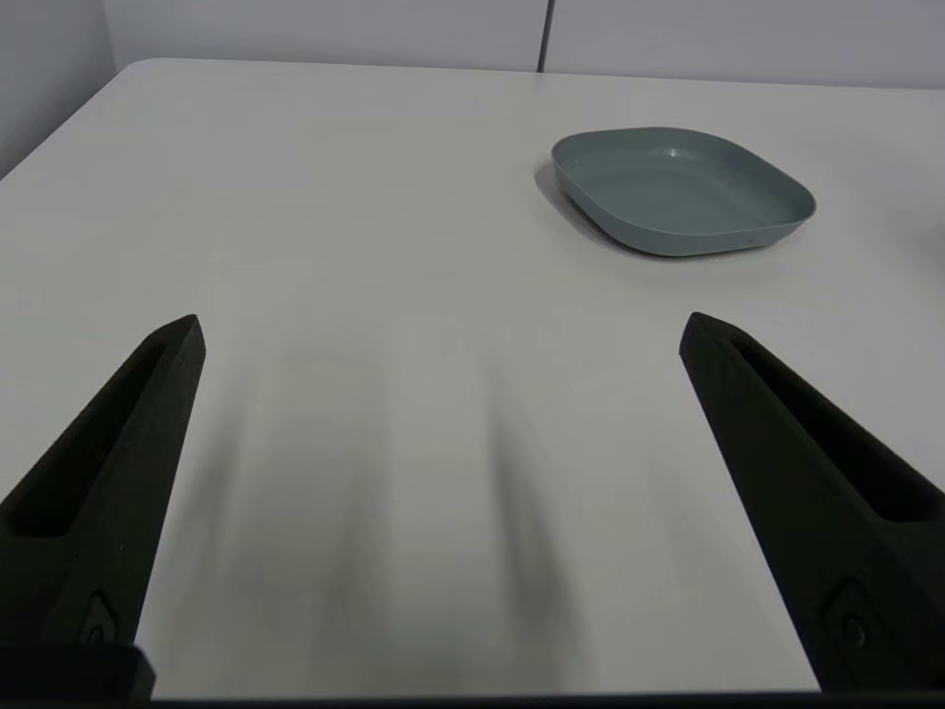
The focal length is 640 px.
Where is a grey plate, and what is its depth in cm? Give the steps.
Position in the image: (675, 190)
Opposite edges: (565, 191), (808, 191)
Size in pixels = 808 − 565 = 243 px
Real size ≈ 13.9 cm
Distance from the camera = focal length × real size / size in pixels = 640 × 13.9 / 243 = 36.6 cm
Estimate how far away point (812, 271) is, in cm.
34.5
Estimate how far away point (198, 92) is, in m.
0.518
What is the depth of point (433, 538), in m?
0.211
